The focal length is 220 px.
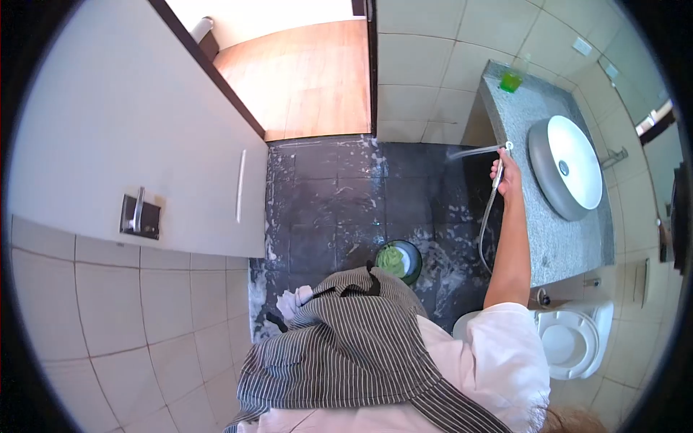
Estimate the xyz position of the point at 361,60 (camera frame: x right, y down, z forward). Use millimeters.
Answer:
(113, -1433, 1657)

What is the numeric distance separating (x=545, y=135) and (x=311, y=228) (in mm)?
1310

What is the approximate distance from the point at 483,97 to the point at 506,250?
2.688ft

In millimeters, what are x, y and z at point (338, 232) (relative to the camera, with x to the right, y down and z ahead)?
(-67, 83, 1348)

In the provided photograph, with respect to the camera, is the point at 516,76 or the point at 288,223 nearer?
the point at 516,76

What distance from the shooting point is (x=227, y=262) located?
1.142 m

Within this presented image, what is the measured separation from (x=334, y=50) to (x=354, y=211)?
1.653 metres

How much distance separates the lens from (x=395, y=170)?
1.405 m

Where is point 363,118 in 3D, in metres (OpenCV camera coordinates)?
(0.104, -0.732, 1.513)

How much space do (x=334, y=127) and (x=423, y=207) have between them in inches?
32.55

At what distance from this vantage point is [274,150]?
156.0 cm

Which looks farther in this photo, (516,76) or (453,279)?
(453,279)

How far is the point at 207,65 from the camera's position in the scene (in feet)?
2.400

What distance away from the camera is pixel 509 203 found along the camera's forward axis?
1.339ft

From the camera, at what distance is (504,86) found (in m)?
0.689

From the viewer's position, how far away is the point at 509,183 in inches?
16.73

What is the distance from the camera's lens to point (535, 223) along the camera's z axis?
589 millimetres

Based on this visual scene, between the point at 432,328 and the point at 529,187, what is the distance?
0.716 m

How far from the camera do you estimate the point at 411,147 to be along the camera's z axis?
4.714 feet

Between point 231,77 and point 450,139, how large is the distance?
7.710ft
